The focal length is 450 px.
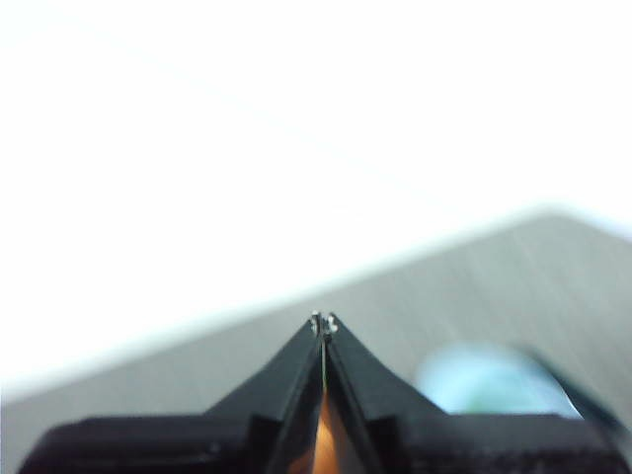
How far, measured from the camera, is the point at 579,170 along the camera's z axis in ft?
3.47

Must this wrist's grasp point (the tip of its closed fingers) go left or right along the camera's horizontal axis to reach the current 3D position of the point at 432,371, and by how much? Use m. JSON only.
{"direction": "right", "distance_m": 0.171}

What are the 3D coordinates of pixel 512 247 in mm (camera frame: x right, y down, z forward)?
(431, 22, 1028)

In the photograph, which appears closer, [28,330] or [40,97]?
[40,97]

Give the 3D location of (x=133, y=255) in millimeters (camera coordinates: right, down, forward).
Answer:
(-308, 29, 732)

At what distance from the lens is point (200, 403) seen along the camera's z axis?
2.254 ft

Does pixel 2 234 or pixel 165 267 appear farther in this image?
pixel 165 267

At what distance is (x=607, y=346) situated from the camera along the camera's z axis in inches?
28.86

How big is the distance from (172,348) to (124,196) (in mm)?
289

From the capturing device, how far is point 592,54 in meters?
0.91

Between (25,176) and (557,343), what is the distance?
2.814 ft

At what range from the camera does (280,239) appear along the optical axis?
33.28 inches

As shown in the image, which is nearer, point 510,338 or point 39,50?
point 39,50

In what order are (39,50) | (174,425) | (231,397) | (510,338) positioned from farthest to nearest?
(510,338) → (39,50) → (231,397) → (174,425)

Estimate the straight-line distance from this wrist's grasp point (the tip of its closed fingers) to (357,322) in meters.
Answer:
0.72

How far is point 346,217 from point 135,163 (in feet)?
1.30

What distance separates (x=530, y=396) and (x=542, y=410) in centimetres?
2.6

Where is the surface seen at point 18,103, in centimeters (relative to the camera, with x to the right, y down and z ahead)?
(-41.8, -18.4, 61.5)

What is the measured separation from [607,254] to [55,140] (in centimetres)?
106.3

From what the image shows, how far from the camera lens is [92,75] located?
645mm

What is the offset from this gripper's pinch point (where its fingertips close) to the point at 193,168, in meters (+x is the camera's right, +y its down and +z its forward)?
(-0.213, -0.140, 0.602)

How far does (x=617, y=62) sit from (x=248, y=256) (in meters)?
0.87

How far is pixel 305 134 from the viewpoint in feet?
2.61

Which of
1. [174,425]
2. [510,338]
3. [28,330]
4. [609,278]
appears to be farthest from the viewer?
[609,278]

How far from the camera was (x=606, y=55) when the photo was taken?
926 mm

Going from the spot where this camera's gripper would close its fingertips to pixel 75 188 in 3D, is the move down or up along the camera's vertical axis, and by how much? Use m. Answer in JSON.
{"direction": "up", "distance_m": 0.101}

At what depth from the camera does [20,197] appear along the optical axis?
64.2 cm
